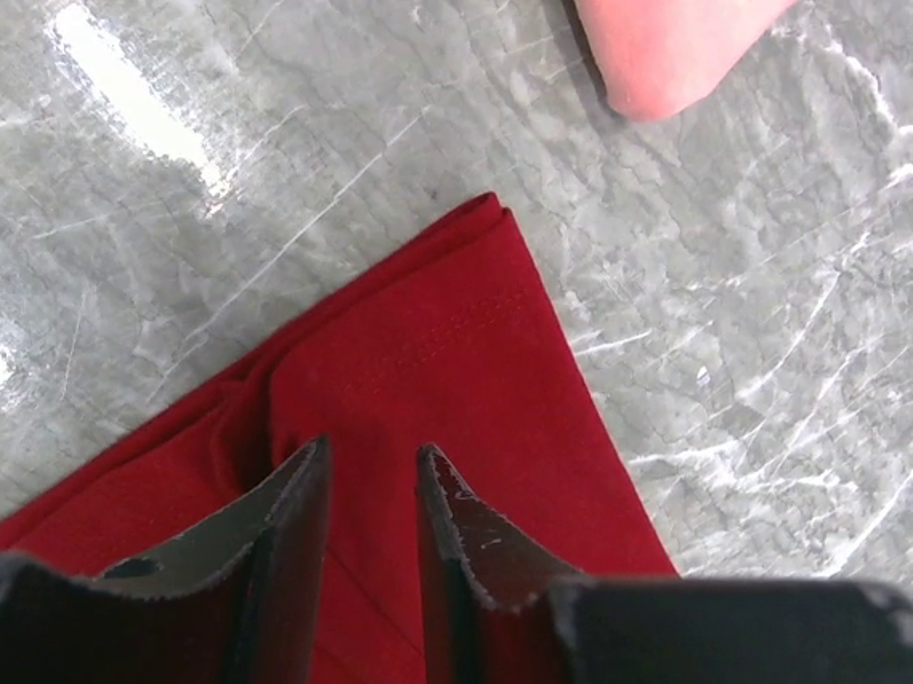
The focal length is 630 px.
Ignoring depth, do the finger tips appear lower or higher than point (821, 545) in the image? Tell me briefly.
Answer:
The finger tips are higher in the image.
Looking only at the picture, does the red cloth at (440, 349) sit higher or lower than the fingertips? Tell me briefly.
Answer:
In the picture, the red cloth at (440, 349) appears higher than the fingertips.
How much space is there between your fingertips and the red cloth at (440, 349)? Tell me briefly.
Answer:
Roughly 4.8 cm.
